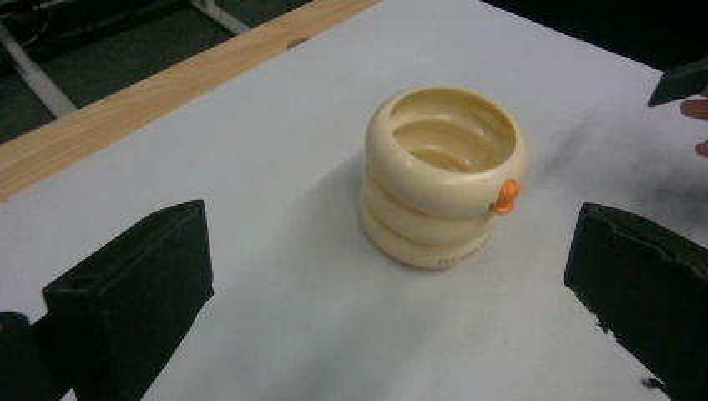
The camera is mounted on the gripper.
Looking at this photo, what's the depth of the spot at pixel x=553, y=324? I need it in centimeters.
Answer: Seen from the camera, the spot at pixel x=553, y=324 lies at a depth of 25.3 cm.
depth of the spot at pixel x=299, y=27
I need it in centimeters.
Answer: The spot at pixel x=299, y=27 appears at a camera distance of 50.8 cm.
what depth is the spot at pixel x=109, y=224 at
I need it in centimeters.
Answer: Measured from the camera, the spot at pixel x=109, y=224 is 28.4 cm away.
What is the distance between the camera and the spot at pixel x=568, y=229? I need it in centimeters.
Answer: The range from the camera to the spot at pixel x=568, y=229 is 30.2 cm.
